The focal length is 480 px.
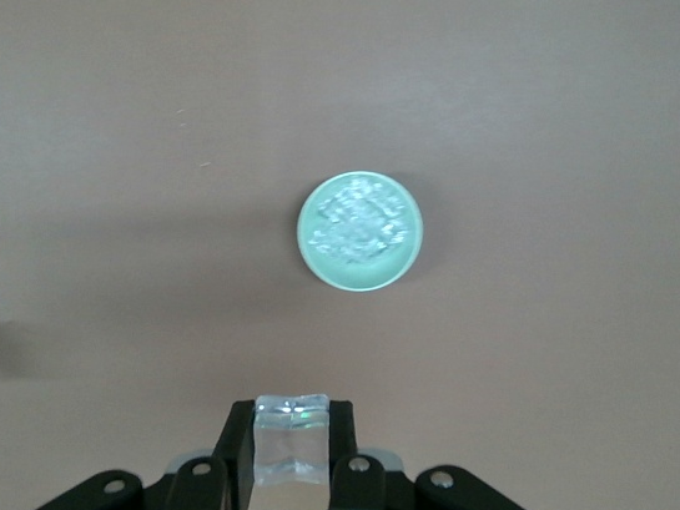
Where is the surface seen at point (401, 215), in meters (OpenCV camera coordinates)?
(0.068, -0.045, 0.547)

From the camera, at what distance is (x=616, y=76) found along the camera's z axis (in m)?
0.538

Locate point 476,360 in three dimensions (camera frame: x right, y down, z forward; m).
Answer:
(0.171, 0.133, 0.613)

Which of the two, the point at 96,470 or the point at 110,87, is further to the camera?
the point at 96,470

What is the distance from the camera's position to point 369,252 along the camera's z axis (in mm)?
561

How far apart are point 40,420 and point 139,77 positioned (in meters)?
0.485

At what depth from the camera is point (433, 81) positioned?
0.546 meters

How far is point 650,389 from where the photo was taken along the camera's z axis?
0.614 metres

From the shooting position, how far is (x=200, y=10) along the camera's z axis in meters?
0.537

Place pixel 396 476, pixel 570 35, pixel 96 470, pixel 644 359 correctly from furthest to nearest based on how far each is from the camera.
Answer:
pixel 96 470, pixel 644 359, pixel 570 35, pixel 396 476

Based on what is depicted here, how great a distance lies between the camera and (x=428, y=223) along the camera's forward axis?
22.79 inches

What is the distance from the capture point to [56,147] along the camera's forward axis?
1.885ft

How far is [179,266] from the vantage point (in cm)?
60.1

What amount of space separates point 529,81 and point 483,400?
0.391 meters

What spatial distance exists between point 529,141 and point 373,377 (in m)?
0.342

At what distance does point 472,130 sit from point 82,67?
461 millimetres

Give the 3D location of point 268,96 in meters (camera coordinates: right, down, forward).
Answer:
(-0.083, -0.184, 0.555)

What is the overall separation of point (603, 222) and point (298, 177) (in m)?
0.361

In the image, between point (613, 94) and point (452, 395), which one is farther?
point (452, 395)

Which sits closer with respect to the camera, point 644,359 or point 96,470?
point 644,359

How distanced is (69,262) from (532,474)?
665 millimetres

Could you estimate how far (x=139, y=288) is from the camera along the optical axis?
0.609m

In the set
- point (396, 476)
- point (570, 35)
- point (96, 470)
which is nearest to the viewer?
point (396, 476)
